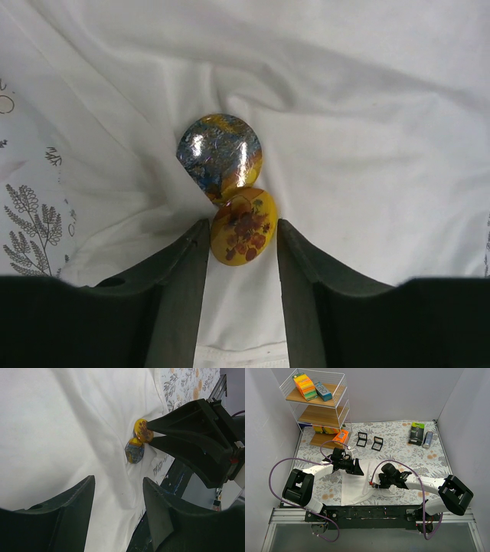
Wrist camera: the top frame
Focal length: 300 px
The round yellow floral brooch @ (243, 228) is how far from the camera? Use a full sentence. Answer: From the viewpoint of this photo, the round yellow floral brooch @ (243, 228) is 0.152 metres away.
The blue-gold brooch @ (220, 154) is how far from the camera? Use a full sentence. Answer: From the viewpoint of this photo, the blue-gold brooch @ (220, 154) is 0.145 metres away.
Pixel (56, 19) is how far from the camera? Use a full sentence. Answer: From the viewpoint of this photo, pixel (56, 19) is 0.123 metres away.
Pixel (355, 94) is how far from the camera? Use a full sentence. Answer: From the viewpoint of this photo, pixel (355, 94) is 0.167 metres away.
